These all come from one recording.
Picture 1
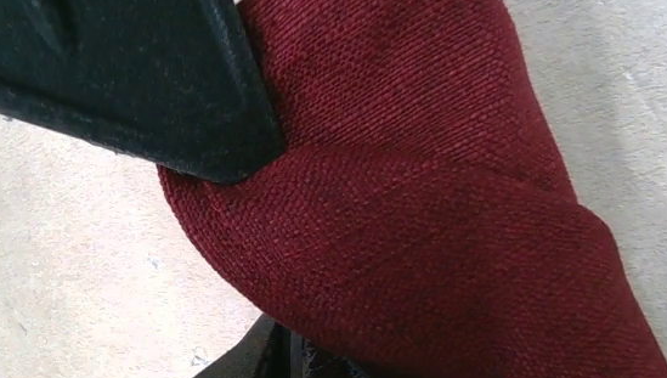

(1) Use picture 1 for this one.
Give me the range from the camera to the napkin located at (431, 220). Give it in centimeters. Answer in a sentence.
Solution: The distance between the lens and the napkin located at (431, 220) is 8.4 cm.
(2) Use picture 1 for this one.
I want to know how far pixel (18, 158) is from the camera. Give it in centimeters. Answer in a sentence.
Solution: The photo places pixel (18, 158) at a depth of 19.4 cm.
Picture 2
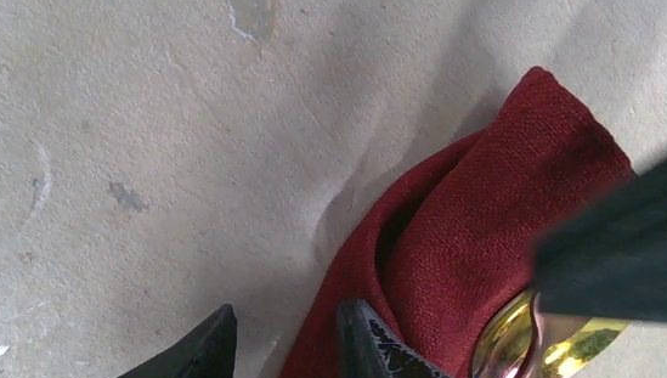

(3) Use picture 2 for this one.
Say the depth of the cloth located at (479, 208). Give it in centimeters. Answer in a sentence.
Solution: The depth of the cloth located at (479, 208) is 14.1 cm.
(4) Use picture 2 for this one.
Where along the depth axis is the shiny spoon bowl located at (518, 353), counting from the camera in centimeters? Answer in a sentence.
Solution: The z-distance from the camera to the shiny spoon bowl located at (518, 353) is 16.1 cm.
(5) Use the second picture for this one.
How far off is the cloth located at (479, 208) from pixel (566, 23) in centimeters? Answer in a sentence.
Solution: The straight-line distance between pixel (566, 23) and the cloth located at (479, 208) is 7.6 cm.
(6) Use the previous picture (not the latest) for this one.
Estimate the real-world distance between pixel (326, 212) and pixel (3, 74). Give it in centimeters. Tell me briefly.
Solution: Straight-line distance, pixel (326, 212) to pixel (3, 74): 4.8 cm.
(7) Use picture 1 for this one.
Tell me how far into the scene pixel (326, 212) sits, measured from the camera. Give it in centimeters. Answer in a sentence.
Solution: The estimated depth of pixel (326, 212) from the camera is 8.4 cm.
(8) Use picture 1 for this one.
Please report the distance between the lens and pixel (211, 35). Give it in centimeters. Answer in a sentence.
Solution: Seen from the camera, pixel (211, 35) lies at a depth of 7.8 cm.
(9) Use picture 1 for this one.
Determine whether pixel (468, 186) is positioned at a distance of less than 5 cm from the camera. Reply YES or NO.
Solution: NO
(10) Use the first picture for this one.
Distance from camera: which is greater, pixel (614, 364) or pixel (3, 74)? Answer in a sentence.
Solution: Between pixel (614, 364) and pixel (3, 74), the more distant from the lens is pixel (614, 364).
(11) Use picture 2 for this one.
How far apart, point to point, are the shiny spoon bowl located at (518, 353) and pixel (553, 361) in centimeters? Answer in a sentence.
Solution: The Euclidean distance from the shiny spoon bowl located at (518, 353) to pixel (553, 361) measures 1.4 cm.
